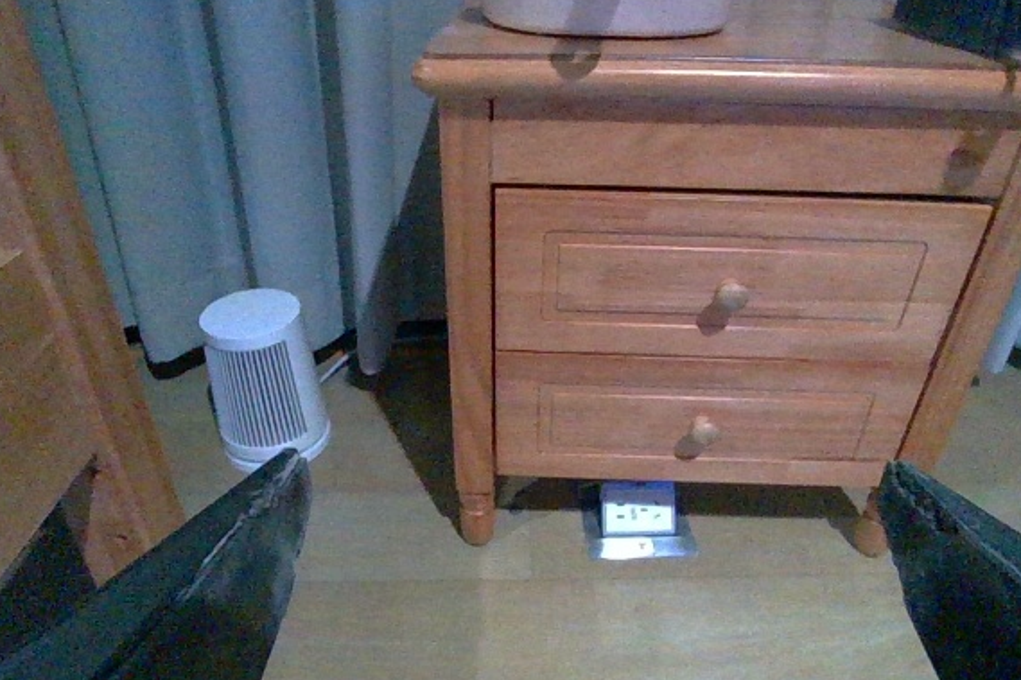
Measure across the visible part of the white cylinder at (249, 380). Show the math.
Real size: about 11.6 cm
Endpoints: (211, 390), (314, 366)
Apparent size = sqrt((314 - 211)^2 + (390 - 366)^2) = 106 px
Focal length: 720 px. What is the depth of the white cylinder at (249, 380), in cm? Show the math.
Depth = focal length * real size / apparent size = 720 * 11.6 / 106 = 78.8 cm
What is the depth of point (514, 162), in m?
0.52
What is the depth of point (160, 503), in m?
0.57
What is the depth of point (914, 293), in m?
0.57
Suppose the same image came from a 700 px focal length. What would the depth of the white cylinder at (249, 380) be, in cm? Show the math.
Depth = focal length * real size / apparent size = 700 * 11.6 / 106 = 76.6 cm
